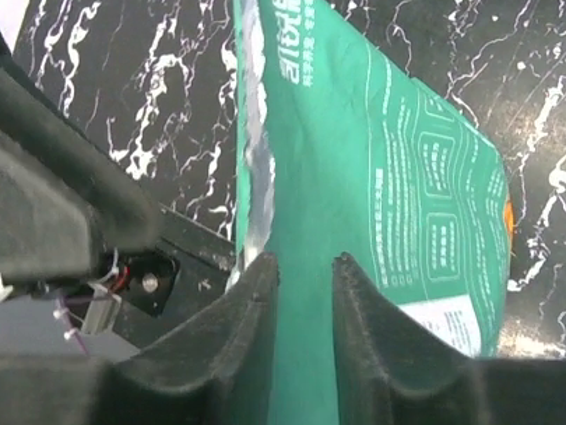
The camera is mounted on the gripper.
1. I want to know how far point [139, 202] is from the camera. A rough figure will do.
152 millimetres
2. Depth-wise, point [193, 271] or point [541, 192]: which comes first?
point [541, 192]
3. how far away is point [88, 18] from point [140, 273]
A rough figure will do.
315 millimetres
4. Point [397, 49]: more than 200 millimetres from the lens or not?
yep
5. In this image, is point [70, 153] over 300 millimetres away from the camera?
nope
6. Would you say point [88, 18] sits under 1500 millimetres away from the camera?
yep
